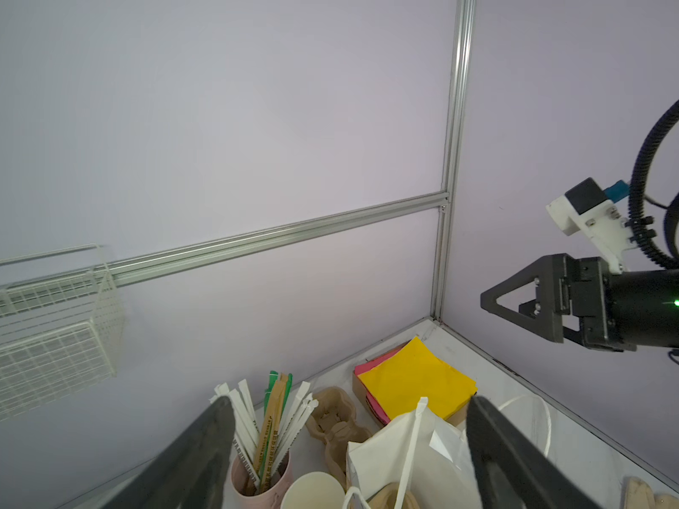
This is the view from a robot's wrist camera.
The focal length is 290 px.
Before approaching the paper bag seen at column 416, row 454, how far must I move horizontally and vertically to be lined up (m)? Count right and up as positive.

(0.091, -0.323)

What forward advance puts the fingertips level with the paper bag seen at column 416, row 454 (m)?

0.172

